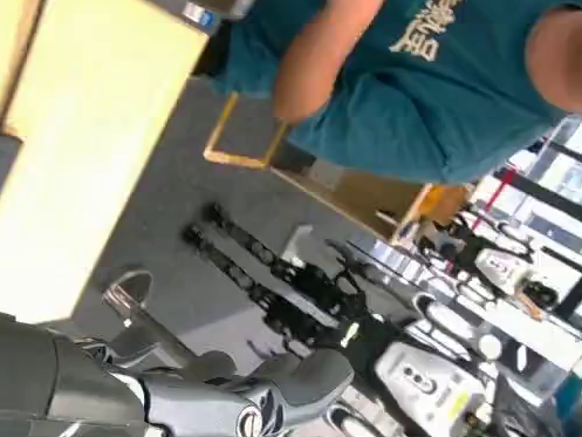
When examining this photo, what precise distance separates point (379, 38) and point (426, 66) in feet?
0.249

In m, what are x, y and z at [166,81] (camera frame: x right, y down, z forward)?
(-0.136, -0.150, 0.544)

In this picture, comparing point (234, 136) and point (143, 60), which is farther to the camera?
point (234, 136)

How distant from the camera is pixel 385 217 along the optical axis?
258.6cm

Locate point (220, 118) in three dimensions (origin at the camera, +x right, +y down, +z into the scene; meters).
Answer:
(-0.295, -0.410, 2.083)

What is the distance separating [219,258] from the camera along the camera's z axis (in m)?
2.357

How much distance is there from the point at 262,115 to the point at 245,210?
1.954ft

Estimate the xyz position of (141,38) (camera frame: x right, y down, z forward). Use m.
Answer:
(-0.147, -0.176, 0.483)

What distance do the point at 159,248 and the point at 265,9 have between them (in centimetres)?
157.4

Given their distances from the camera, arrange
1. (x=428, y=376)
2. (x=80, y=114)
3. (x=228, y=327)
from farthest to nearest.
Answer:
1. (x=228, y=327)
2. (x=428, y=376)
3. (x=80, y=114)

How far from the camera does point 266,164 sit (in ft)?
8.854

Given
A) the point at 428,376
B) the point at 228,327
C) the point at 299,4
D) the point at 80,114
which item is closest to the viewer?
the point at 80,114

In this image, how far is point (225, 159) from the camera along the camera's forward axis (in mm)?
2289

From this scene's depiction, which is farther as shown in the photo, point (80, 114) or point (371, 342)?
point (371, 342)

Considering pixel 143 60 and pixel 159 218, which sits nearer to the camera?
pixel 143 60

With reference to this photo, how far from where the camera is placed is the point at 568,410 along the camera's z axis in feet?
16.109

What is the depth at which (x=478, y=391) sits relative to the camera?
195.8 centimetres

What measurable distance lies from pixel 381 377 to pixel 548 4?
158.6cm

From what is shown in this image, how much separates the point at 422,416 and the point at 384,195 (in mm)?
1203

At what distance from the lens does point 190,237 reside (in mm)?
2377

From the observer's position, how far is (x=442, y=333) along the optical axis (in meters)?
2.138

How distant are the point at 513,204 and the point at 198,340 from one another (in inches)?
154.97

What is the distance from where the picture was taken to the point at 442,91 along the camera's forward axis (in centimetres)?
71.6
